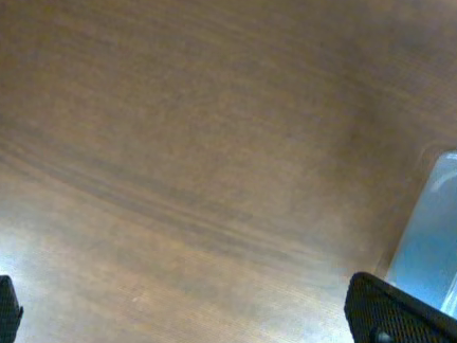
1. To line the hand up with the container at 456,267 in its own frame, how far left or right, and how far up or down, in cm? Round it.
The gripper should go 17cm to the right and 7cm down.
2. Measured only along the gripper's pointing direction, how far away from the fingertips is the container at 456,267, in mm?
89mm along the approach axis.
